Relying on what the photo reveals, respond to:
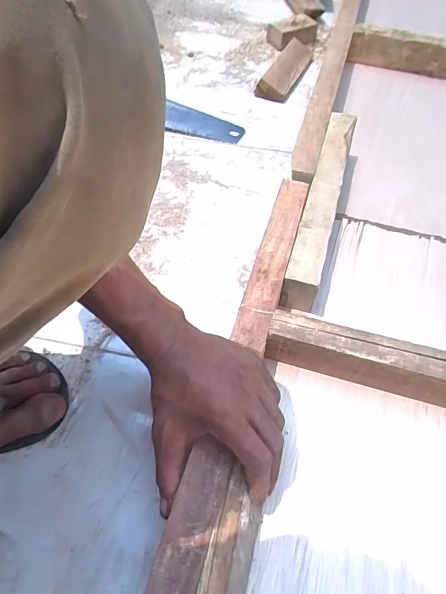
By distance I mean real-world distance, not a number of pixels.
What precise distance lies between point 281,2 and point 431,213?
835 millimetres

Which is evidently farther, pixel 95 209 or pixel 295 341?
pixel 295 341

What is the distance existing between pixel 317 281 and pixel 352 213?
0.18m

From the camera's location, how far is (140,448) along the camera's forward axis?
1.297ft

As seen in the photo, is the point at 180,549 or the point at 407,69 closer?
the point at 180,549

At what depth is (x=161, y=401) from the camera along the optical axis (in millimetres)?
332

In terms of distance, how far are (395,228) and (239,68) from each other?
52.0cm

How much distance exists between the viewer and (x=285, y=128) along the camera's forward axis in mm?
709

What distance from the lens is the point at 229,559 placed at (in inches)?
11.33

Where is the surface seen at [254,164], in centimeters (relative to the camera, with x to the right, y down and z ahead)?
(5.0, -21.6, 65.3)

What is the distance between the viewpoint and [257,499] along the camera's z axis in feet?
1.04

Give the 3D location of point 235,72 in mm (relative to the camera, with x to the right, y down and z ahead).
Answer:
(25, -463, 829)

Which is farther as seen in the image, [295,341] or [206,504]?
[295,341]

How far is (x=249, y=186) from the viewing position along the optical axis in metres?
0.61

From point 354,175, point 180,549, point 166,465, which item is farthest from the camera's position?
point 354,175

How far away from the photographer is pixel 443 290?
0.48 m

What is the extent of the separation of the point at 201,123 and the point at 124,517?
1.982 ft

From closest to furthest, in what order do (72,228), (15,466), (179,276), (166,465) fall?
(72,228)
(166,465)
(15,466)
(179,276)

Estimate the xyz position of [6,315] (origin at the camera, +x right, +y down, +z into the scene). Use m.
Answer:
(-0.080, 0.007, 0.147)

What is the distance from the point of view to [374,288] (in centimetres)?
48.8

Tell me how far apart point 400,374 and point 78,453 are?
0.32 metres

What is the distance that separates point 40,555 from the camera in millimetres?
346

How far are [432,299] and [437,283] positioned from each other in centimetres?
2.6
